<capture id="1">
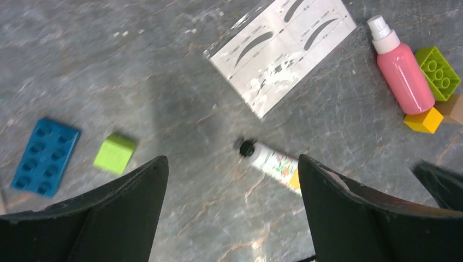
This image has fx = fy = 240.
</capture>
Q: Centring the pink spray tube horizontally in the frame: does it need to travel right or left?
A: left
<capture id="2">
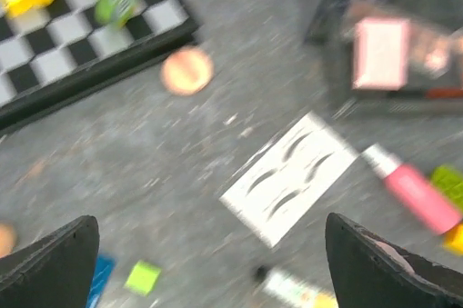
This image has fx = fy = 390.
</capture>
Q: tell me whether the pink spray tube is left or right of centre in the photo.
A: right
